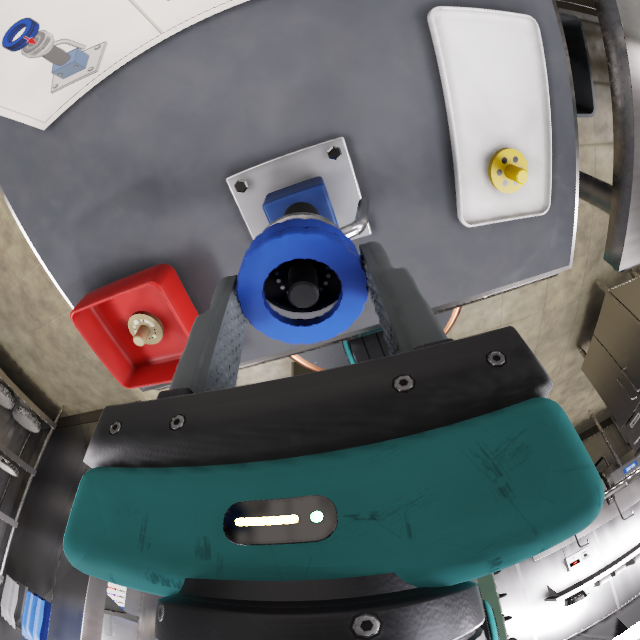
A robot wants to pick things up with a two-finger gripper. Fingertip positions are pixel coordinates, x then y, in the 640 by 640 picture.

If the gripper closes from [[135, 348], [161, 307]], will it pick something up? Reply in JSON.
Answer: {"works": true}

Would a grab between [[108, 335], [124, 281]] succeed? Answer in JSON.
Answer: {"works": false, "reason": "misses"}

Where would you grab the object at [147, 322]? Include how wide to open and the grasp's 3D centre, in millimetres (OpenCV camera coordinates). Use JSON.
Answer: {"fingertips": [[121, 313], [169, 343]], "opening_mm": 64, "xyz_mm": [-190, 10, 306]}

